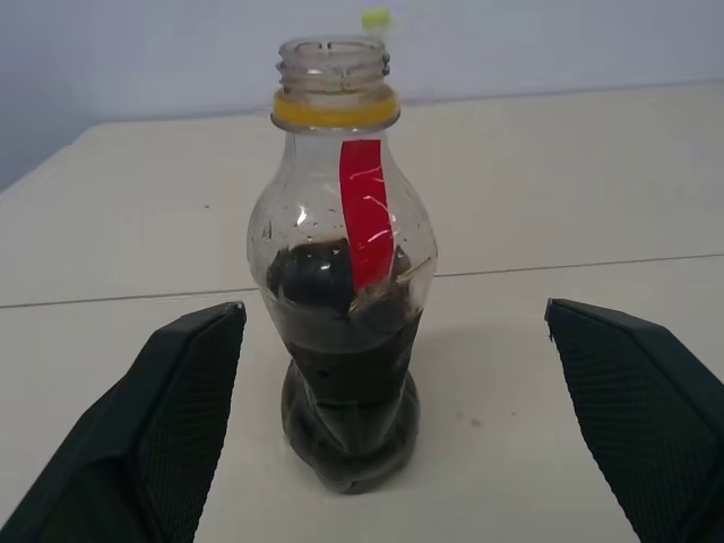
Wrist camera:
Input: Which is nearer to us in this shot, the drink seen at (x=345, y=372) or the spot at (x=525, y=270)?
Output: The drink seen at (x=345, y=372)
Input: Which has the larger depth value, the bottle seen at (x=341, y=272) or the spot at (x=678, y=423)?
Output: The bottle seen at (x=341, y=272)
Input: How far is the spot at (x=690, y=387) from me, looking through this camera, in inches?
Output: Approximately 2.5 in
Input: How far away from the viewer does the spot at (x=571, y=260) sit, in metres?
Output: Approximately 0.294 m
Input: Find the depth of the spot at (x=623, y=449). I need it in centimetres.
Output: Approximately 7.5 cm
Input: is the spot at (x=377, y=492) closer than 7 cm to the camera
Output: No
